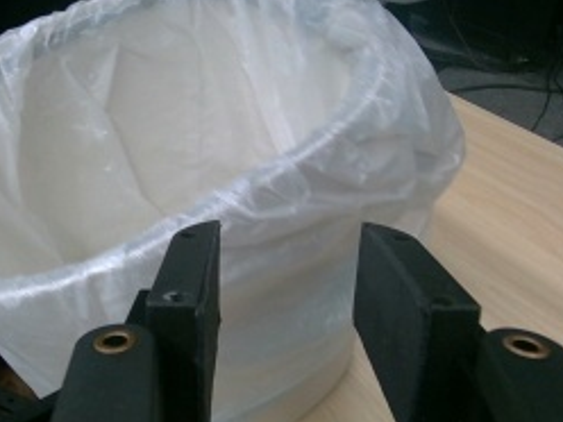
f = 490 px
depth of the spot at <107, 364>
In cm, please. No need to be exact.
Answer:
That's 6 cm.
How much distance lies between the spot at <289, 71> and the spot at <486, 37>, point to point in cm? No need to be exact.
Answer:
Looks like 156 cm.
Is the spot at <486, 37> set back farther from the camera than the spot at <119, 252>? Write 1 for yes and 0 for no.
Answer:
1
